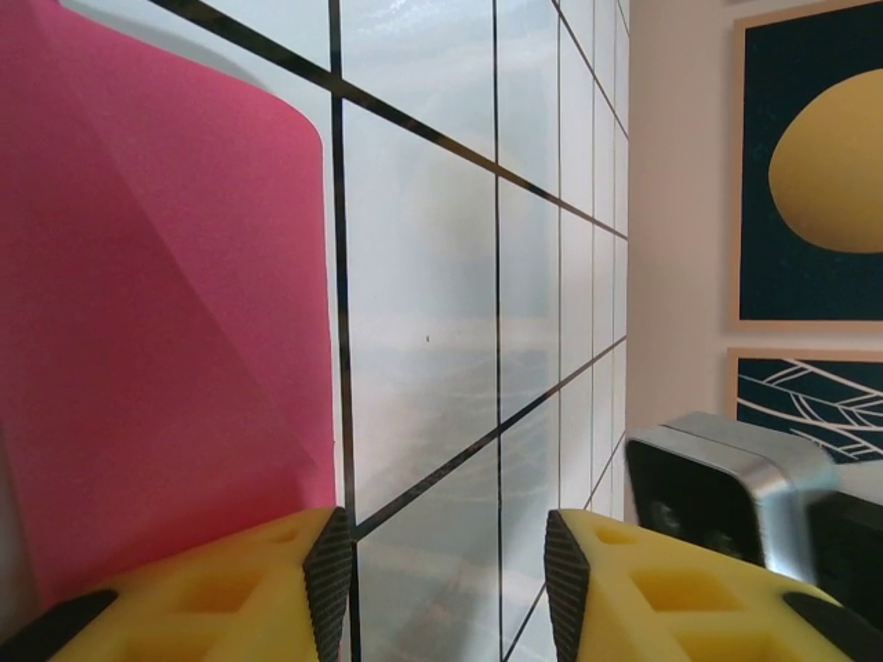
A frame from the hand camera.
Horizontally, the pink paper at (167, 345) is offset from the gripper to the left.
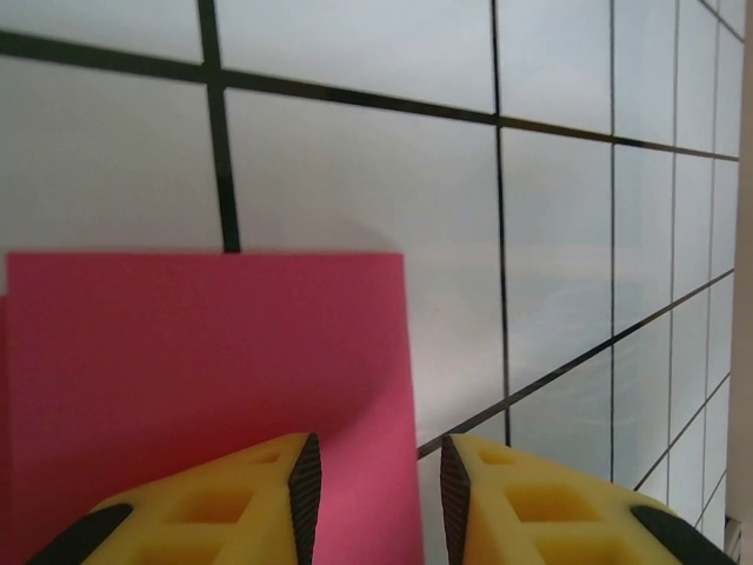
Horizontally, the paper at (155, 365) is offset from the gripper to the left.
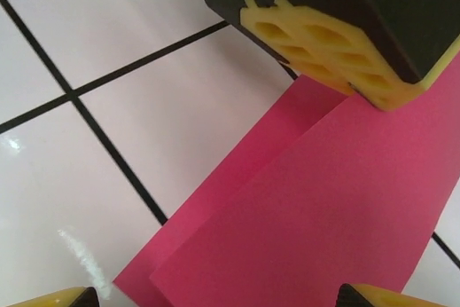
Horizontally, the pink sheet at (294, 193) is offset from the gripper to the right.
